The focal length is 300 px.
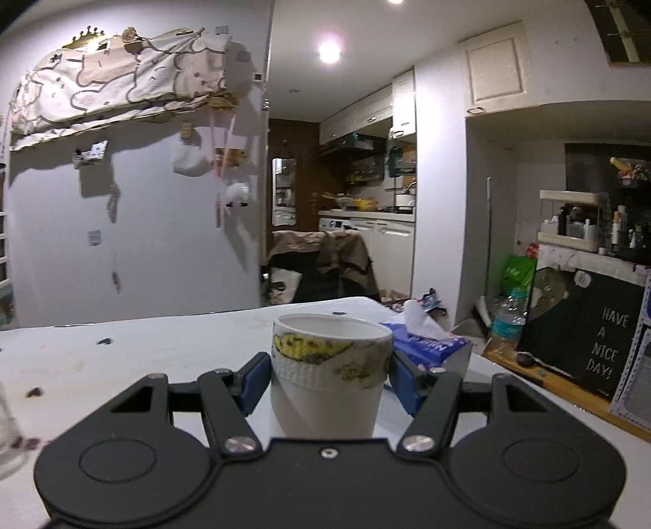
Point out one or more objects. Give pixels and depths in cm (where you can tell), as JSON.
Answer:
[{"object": "blue tissue box", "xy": [427, 346], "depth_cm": 28.5}, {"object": "clear glass", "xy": [8, 431]}, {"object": "white paper cup", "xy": [330, 374], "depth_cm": 10.8}]

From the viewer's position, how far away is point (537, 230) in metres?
1.538

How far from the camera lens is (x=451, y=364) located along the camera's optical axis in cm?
27.9

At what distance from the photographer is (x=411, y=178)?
2.327 meters

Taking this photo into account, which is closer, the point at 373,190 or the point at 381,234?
the point at 381,234

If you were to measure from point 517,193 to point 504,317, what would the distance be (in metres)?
0.869

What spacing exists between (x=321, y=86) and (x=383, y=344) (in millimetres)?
2578

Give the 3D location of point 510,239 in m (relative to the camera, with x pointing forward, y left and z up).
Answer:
(1.671, -1.125, 0.270)

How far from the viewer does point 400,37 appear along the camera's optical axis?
1.290 metres

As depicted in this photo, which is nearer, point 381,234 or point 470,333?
point 470,333

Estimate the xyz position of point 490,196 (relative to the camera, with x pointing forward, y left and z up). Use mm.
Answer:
(1410, -844, 457)

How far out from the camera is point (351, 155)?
303.8cm

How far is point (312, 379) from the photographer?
10.9 cm

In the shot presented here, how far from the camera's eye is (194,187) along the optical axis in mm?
996

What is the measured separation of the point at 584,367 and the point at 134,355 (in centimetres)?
155.0

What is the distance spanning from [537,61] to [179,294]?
1.854m

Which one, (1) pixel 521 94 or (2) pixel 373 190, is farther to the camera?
(2) pixel 373 190

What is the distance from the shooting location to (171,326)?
0.466 meters
